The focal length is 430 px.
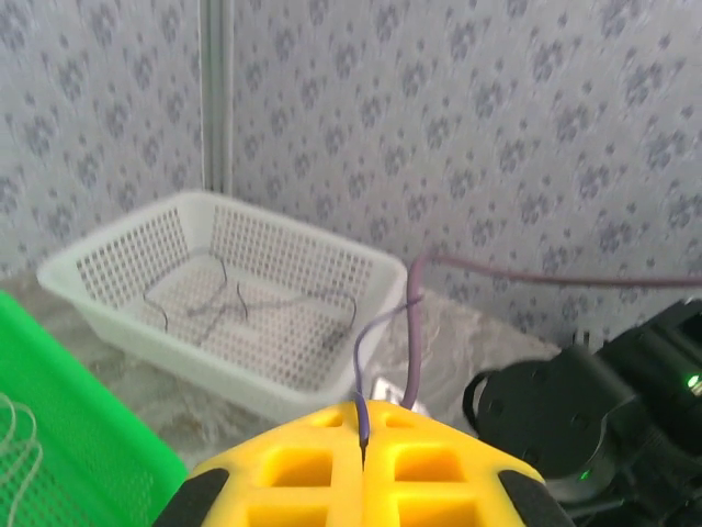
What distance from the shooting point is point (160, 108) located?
71.4cm

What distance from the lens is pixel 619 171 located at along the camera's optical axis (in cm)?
57.0

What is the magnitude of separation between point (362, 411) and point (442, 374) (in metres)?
0.499

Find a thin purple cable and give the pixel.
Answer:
(357, 363)

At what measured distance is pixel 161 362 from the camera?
47.2 centimetres

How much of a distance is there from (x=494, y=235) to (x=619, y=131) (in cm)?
22.1

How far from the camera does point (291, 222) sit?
59.6 centimetres

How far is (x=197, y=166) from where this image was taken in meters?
0.847

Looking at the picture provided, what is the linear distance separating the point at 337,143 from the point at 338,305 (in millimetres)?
301

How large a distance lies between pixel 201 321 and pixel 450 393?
32.8 centimetres

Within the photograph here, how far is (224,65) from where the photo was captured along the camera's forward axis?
761 mm

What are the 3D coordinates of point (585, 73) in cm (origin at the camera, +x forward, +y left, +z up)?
(54.0, -29.0, 24.2)

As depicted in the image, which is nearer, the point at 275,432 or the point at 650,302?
the point at 275,432

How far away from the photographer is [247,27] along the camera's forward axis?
722 mm

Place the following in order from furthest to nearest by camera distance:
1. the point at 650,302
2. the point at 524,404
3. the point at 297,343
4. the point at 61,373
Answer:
the point at 650,302 → the point at 297,343 → the point at 61,373 → the point at 524,404

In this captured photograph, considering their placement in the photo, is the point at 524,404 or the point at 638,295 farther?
the point at 638,295

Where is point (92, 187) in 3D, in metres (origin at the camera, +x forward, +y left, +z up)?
(0.659, 0.407, 0.119)

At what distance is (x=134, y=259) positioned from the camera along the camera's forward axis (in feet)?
1.791
